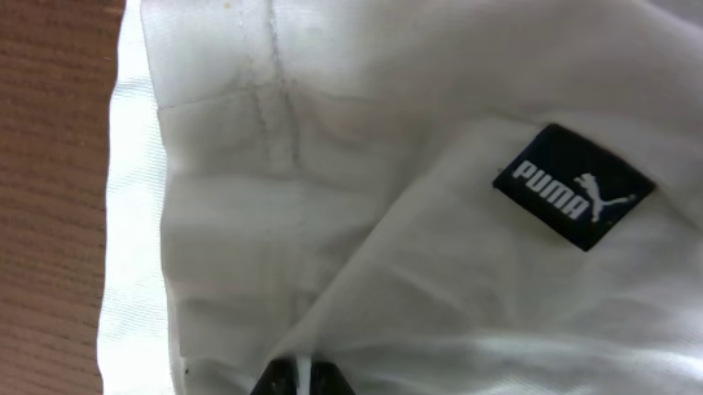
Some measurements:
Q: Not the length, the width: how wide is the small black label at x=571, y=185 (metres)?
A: 0.023 metres
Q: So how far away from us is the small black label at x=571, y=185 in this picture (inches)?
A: 3.2 inches
